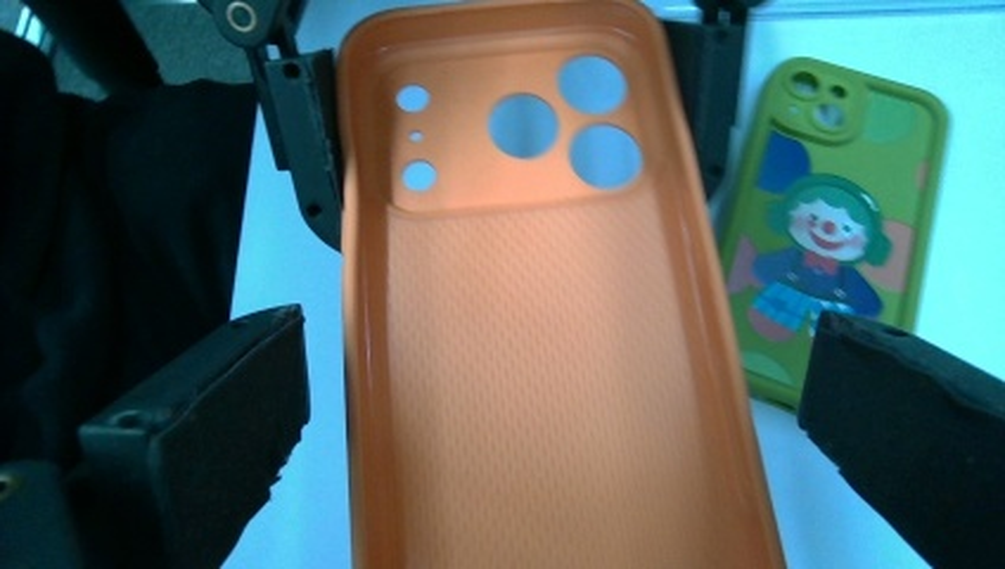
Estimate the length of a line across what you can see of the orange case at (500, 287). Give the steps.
Actual size ≈ 6.5 cm
Edges: (344, 292), (718, 281)
Size in the image = sqrt((718 - 344)^2 + (292 - 281)^2) = 374 px
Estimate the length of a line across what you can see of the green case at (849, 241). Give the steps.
Actual size ≈ 7.5 cm
Edges: (727, 218), (922, 256)
Size in the image = sqrt((922 - 727)^2 + (256 - 218)^2) = 199 px
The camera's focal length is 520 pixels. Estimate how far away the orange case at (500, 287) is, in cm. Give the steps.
Distance = focal length * actual size / size in the image = 520 * 6.5 / 374 = 9.0 cm
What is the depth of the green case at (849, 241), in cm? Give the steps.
Distance = focal length * actual size / size in the image = 520 * 7.5 / 199 = 19.6 cm
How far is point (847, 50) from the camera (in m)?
0.239
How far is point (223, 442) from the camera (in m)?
0.061
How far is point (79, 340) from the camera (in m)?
0.251
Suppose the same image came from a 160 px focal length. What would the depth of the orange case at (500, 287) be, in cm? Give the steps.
Distance = focal length * actual size / size in the image = 160 * 6.5 / 374 = 2.8 cm
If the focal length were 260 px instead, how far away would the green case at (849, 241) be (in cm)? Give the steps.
Distance = focal length * actual size / size in the image = 260 * 7.5 / 199 = 9.8 cm
